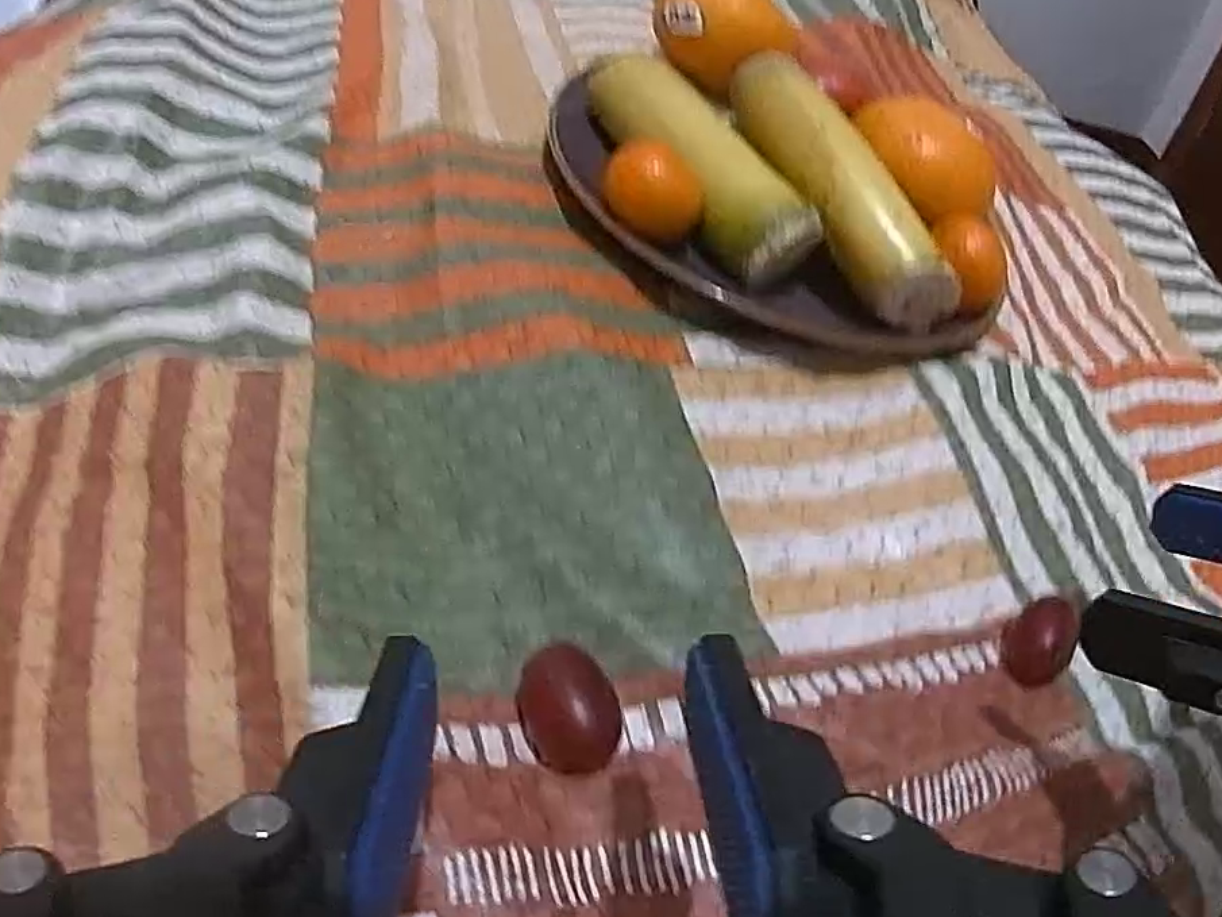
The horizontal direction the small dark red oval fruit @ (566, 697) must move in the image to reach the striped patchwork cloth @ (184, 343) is left.
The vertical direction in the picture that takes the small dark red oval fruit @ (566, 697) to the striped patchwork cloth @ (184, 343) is up.
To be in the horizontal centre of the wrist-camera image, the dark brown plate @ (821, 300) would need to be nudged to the left.
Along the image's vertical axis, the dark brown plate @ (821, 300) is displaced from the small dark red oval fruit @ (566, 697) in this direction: up.
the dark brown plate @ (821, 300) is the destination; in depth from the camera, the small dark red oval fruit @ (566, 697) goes farther
